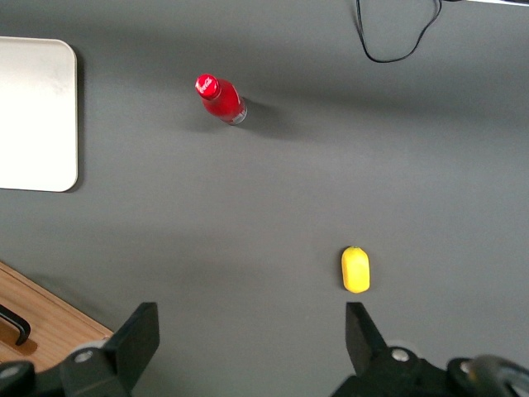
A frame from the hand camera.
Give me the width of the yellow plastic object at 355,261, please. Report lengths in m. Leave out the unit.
0.044
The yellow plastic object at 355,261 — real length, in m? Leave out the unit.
0.081
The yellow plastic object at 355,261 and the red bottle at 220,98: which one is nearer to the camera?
red bottle
